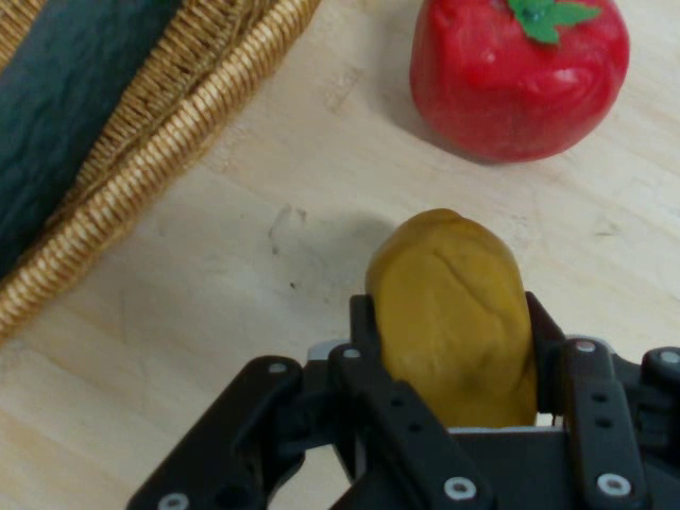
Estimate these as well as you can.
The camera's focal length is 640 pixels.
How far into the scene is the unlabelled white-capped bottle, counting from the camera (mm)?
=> no unlabelled white-capped bottle in view
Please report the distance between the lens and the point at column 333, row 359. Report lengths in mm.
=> 143
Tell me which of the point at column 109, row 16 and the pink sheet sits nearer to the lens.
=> not in view
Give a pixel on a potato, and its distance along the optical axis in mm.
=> column 455, row 319, 168mm
